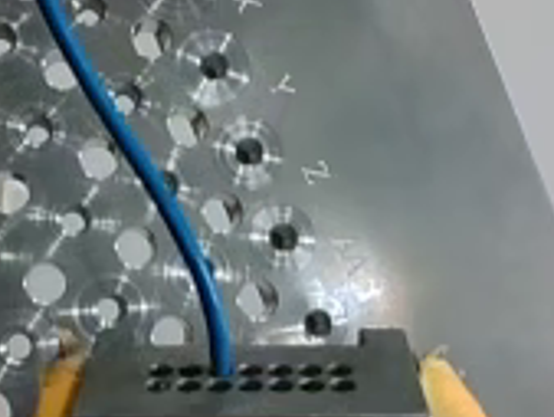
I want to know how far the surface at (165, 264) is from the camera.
20.6 centimetres.
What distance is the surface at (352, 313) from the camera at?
21.4 centimetres.
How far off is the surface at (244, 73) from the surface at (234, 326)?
5.5 centimetres.
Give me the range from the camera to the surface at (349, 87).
22.1 centimetres.
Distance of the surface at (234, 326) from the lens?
20.9 centimetres.
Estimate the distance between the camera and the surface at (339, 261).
21.5 centimetres.
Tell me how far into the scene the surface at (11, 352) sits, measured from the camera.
19.7 centimetres.
